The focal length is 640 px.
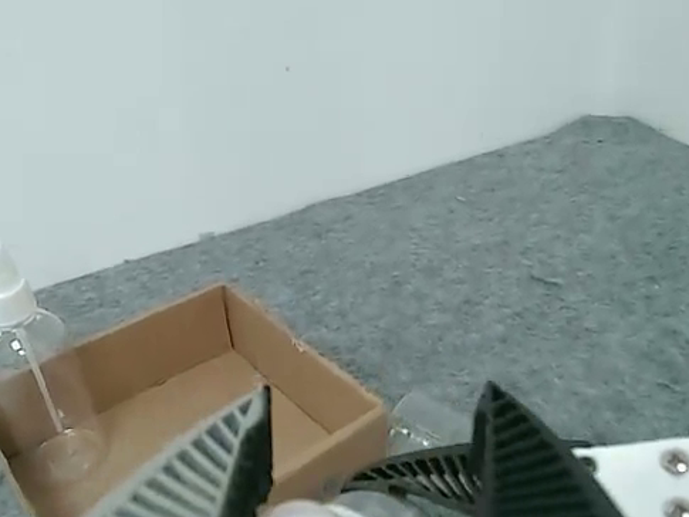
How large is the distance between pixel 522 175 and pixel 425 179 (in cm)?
9.9

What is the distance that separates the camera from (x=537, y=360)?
45.2cm

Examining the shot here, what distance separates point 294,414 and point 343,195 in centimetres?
28.6

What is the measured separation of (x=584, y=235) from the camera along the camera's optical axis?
577 millimetres

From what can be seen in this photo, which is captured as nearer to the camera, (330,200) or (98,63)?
(98,63)

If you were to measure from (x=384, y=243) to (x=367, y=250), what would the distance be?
1.8 centimetres

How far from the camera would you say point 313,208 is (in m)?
0.63

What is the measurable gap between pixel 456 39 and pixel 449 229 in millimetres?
191

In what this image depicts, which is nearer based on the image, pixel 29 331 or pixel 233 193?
pixel 29 331

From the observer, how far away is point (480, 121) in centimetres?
70.7

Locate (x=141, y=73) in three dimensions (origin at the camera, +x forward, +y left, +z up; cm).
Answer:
(49.6, 15.4, 14.1)

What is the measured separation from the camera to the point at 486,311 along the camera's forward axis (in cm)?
49.9

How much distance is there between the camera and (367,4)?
566 mm

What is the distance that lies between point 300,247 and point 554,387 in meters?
0.25

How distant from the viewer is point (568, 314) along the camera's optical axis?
490 millimetres

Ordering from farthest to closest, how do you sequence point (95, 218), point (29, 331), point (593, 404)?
point (95, 218), point (593, 404), point (29, 331)

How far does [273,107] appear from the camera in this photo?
567 millimetres

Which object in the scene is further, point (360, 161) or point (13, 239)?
point (360, 161)

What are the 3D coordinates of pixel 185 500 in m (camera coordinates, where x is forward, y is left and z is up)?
(0.091, 0.023, -0.035)

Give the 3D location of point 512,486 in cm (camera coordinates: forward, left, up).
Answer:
(9.3, -2.5, -3.4)

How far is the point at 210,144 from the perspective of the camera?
0.56 metres

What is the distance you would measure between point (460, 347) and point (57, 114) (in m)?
0.34

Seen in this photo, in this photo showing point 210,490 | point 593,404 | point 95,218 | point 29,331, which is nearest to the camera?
point 210,490
